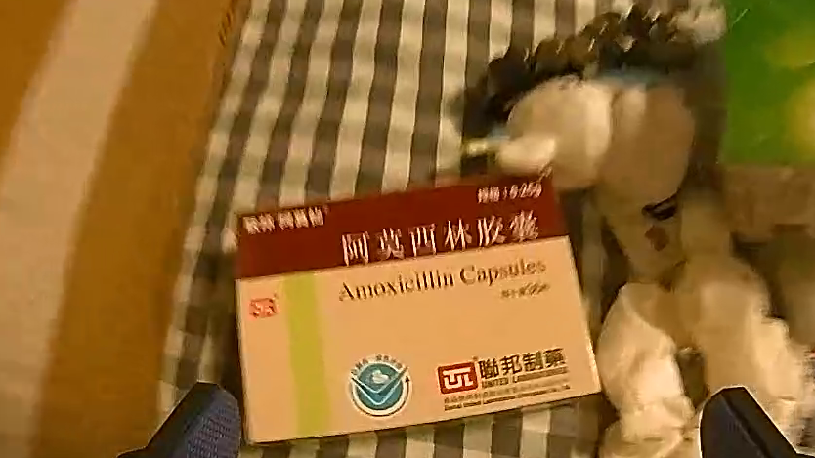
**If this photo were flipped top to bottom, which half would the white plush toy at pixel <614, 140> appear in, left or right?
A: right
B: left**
A

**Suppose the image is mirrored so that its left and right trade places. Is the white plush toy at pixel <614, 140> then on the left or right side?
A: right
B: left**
B

